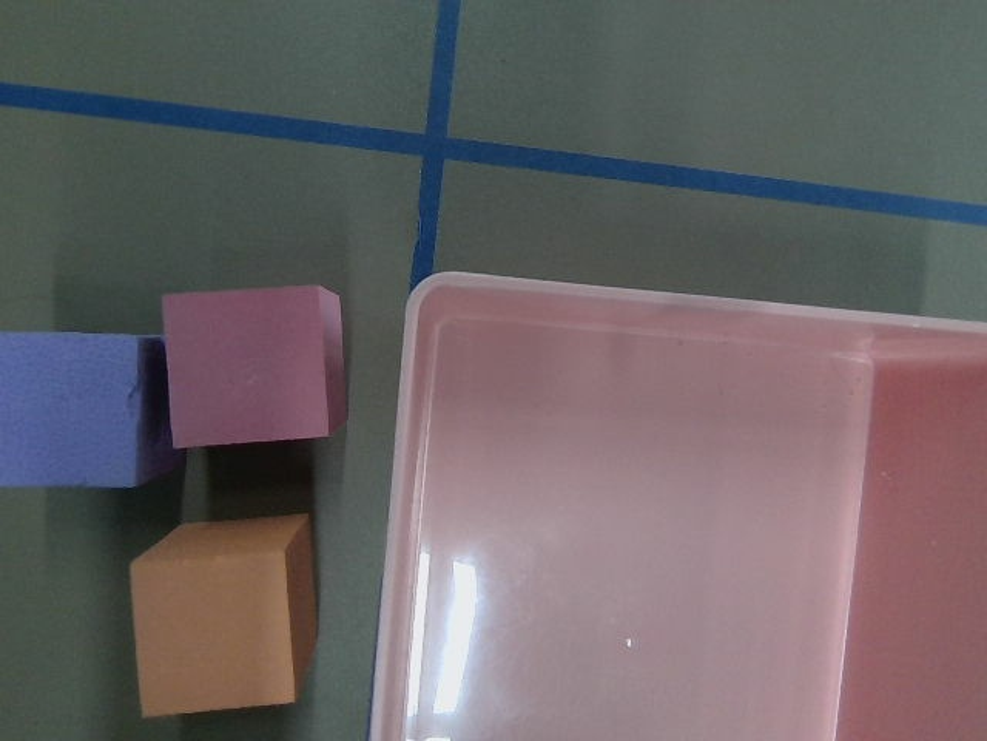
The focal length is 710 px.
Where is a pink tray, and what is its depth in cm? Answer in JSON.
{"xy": [690, 517], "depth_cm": 35.3}
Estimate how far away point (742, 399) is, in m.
0.353
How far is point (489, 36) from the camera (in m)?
0.337
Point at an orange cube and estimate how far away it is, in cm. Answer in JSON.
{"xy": [224, 590], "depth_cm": 28.2}
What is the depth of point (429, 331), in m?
0.336
